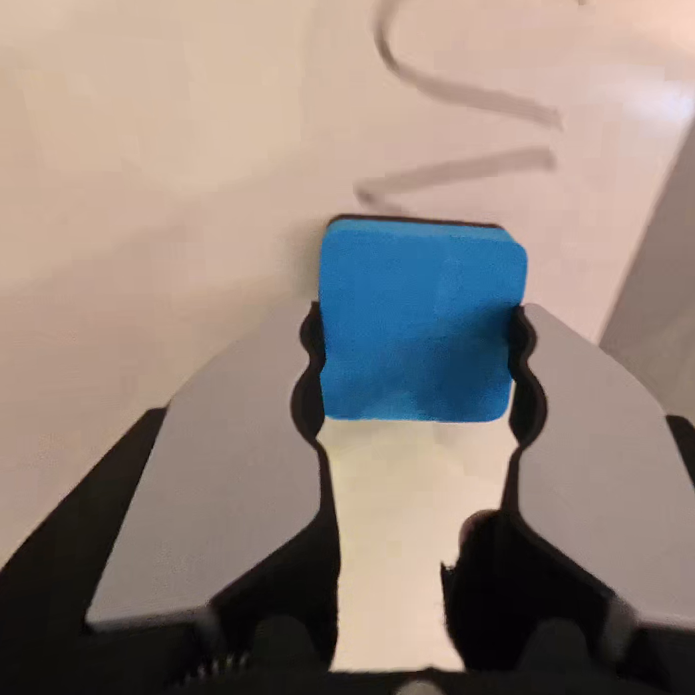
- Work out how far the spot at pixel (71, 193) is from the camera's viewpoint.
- 15 centimetres
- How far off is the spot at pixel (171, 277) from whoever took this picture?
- 16 centimetres
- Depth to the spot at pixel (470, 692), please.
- 5 centimetres
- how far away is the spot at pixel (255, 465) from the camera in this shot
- 8 centimetres
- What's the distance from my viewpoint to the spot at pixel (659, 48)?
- 12 centimetres
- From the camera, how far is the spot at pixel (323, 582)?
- 8 centimetres
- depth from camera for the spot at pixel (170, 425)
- 9 centimetres
